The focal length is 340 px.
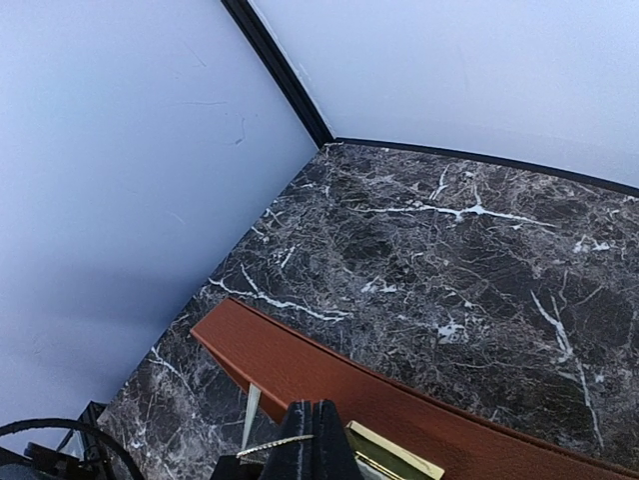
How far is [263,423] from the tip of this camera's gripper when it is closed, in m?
0.303

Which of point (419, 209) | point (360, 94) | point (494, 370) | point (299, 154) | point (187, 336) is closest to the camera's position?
point (494, 370)

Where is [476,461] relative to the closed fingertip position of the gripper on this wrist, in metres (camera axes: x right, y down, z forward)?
(0.047, 0.011, -0.018)

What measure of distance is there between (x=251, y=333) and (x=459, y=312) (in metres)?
0.258

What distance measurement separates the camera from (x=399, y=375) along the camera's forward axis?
0.315m

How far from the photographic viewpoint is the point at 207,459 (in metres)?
0.347

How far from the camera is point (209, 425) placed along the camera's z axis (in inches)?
14.96

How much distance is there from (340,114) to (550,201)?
0.419 metres

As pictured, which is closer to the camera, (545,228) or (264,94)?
(545,228)

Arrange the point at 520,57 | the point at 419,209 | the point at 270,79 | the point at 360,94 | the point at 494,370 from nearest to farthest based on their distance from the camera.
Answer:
1. the point at 494,370
2. the point at 520,57
3. the point at 419,209
4. the point at 360,94
5. the point at 270,79

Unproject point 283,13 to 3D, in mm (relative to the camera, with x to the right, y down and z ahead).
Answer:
(-46, -381, 487)

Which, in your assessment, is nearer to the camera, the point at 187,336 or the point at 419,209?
the point at 419,209

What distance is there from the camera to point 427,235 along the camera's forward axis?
0.406m

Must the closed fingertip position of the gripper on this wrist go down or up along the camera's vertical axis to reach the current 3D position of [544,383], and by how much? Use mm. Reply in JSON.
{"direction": "down", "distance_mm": 73}

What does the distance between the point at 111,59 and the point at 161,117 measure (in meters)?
0.131

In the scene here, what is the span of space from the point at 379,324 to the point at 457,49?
0.345m

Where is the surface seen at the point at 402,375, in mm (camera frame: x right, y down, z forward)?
(92, 133, 314)

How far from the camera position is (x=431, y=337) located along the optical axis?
32.4cm

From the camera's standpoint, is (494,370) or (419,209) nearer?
(494,370)

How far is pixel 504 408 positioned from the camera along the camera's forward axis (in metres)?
0.242

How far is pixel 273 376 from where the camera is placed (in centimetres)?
11.7

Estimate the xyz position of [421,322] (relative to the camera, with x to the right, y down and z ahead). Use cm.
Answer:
(11.7, 8.5, 33.9)

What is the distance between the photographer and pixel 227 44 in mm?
534

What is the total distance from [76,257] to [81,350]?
0.576 feet

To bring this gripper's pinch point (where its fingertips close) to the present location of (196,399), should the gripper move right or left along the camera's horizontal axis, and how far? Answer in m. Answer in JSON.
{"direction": "left", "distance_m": 0.157}

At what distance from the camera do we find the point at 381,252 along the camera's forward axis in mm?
426

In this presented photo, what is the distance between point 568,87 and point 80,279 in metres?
0.736
